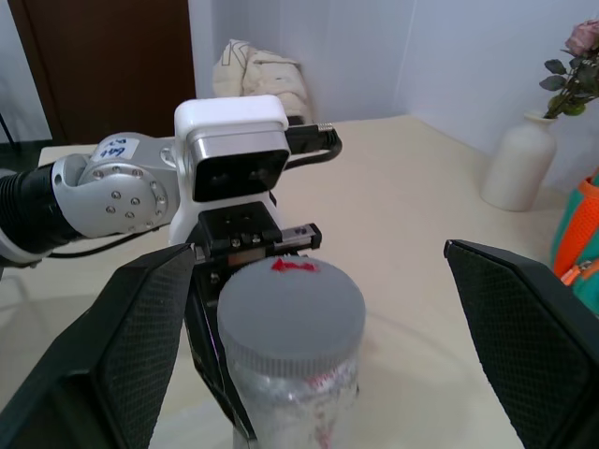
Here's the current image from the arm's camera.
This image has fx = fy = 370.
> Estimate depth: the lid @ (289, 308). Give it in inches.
5 inches
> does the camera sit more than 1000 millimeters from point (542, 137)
no
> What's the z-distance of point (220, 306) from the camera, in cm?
12 centimeters
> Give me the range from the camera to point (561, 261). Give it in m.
0.40 meters
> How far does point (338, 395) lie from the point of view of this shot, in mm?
113 millimeters
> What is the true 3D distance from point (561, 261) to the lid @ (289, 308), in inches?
16 inches
